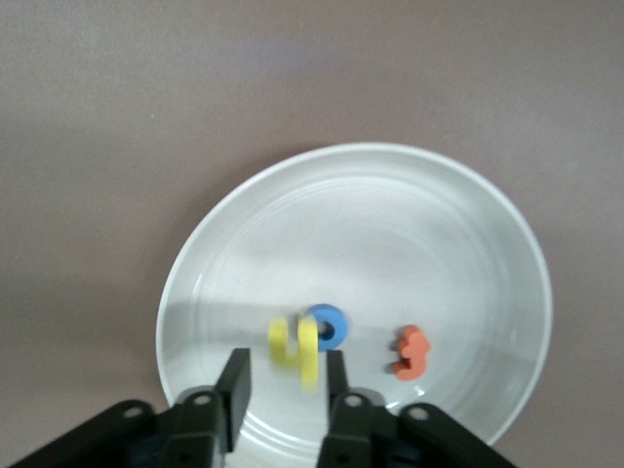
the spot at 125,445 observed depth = 0.100m
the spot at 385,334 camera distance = 0.210m
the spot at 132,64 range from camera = 0.171m
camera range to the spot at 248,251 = 0.189m
